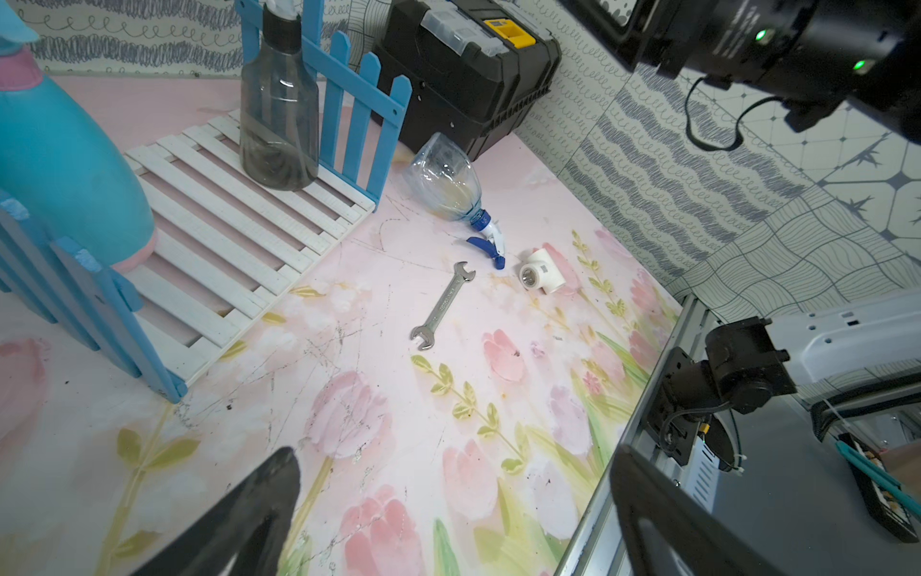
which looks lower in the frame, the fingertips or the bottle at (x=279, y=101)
the fingertips
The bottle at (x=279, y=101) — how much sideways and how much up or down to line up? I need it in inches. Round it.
7 inches to the left, 4 inches up
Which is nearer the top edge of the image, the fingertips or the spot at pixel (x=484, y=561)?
the fingertips
